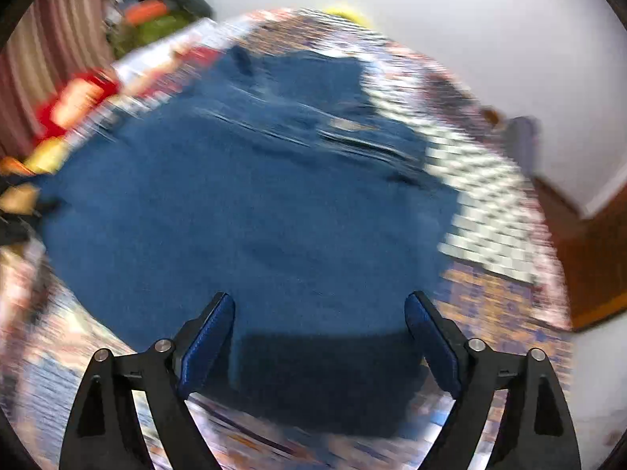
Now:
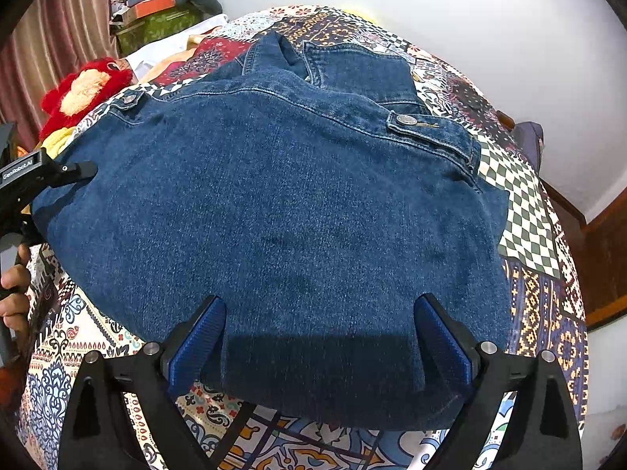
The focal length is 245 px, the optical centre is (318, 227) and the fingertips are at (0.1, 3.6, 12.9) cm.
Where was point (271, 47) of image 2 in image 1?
[228, 63]
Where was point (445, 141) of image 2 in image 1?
[384, 144]
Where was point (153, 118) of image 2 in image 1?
[133, 137]
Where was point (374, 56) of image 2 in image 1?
[327, 61]
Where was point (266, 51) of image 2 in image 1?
[223, 67]
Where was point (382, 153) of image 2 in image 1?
[318, 161]
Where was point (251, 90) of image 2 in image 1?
[200, 112]
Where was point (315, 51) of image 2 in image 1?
[271, 61]
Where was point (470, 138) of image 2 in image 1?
[419, 138]
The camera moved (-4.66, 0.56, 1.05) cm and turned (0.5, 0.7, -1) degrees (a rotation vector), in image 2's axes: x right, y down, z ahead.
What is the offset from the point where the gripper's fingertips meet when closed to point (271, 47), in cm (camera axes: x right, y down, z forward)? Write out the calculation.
Match in image 1: (228, 63)
Lens distortion: too large to triangulate
Estimated depth ≈ 19.8 cm
Right of the camera ≈ -4.9 cm
Down from the camera ≈ -18.5 cm
From the fingertips = (right, down, depth) − fingertips = (-4.9, -18.5, 19.8) − (0.1, 3.6, 12.9) = (-5.0, -22.1, 6.9) cm
Between the fingers? no
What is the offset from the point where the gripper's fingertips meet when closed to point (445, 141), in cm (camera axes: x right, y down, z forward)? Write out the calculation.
Match in image 1: (384, 144)
Lens distortion: too large to triangulate
Estimated depth ≈ 15.8 cm
Right of the camera ≈ 9.5 cm
Down from the camera ≈ -6.4 cm
From the fingertips = (right, down, depth) − fingertips = (9.5, -6.4, 15.8) − (0.1, 3.6, 12.9) = (9.4, -10.0, 2.9) cm
Between the fingers? no
